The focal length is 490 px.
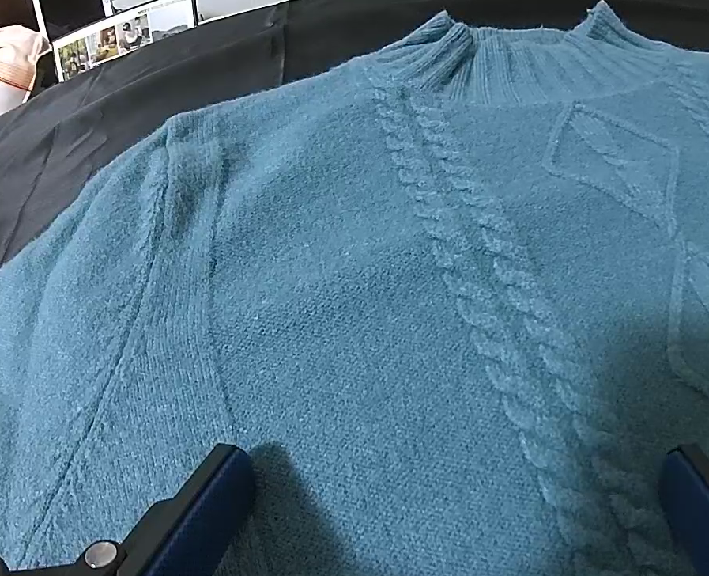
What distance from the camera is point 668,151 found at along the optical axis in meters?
0.163

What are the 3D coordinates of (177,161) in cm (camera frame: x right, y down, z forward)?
(-7.5, -5.1, 18.7)

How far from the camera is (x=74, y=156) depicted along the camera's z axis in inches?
9.89

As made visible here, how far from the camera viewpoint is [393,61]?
21.6cm

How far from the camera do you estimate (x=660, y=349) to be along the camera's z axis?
0.115 metres

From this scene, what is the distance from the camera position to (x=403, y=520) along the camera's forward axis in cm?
10.2

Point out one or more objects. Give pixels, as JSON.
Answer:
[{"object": "black sheet", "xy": [30, 164]}]

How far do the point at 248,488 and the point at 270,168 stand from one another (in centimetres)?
12.0

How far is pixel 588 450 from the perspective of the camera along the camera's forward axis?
0.103 metres

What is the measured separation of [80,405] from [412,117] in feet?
0.537

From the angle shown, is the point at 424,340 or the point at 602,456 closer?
the point at 602,456

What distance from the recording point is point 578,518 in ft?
0.308

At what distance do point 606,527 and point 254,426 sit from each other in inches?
3.60

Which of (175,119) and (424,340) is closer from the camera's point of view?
(424,340)

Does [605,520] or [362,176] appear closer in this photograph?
[605,520]

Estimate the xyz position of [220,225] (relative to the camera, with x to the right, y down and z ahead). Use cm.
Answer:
(-4.8, -2.2, 16.8)

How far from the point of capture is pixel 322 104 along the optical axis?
0.205 meters

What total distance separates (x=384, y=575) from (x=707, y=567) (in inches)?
2.76
